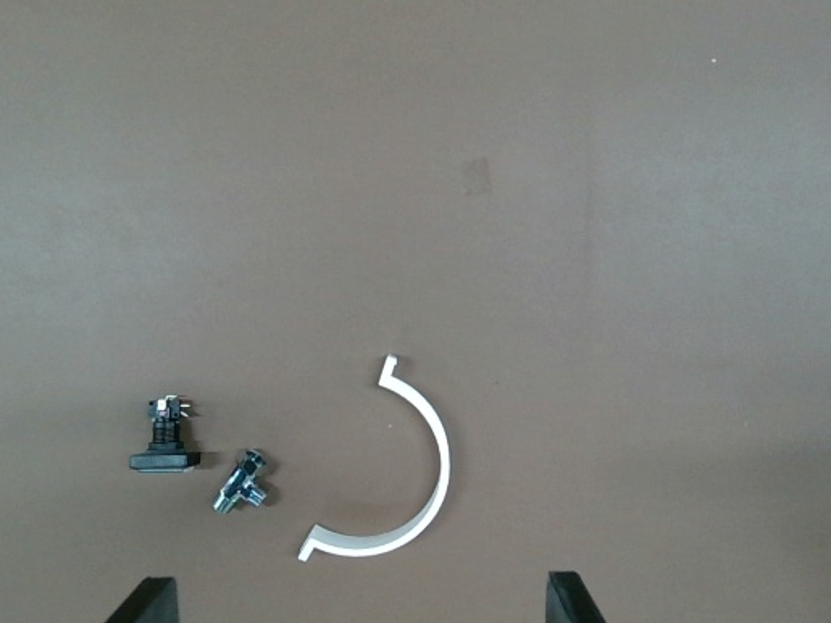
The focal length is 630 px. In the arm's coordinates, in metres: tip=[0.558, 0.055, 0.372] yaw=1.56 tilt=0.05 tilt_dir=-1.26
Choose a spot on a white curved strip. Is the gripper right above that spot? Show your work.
White curved strip: pixel (323, 539)
Where the gripper would land: (412, 380)
Gap right in the picture ≈ -0.080 m
Gap up in the picture ≈ -0.137 m
Picture right, in the arm's axes = (cos(yaw), sin(yaw)) = (cos(1.56), sin(1.56)) = (0.011, 1.000)
Picture up, in the arm's axes = (-sin(yaw), cos(yaw)) = (-1.000, 0.011)
Move = gap right * picture right + gap up * picture up = -0.080 * (0.011, 1.000) + (-0.137) * (-1.000, 0.011) = (0.136, -0.082) m
Goal = tip + move = (0.558, 0.055) + (0.136, -0.082) = (0.694, -0.027) m
Distance to move = sqrt(0.136^2 + (-0.082)^2) = 0.159 m
Lined up (within 0.02 m)? 0.159 >= 0.02, so no
